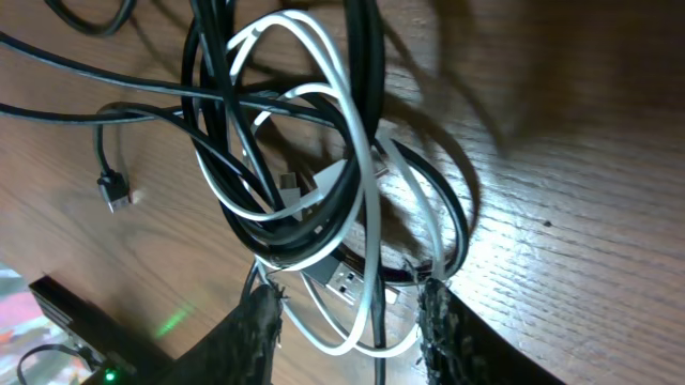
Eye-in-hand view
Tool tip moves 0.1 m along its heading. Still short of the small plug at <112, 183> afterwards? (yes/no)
Yes.

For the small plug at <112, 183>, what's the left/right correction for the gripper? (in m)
Should be 0.148 m to the left.

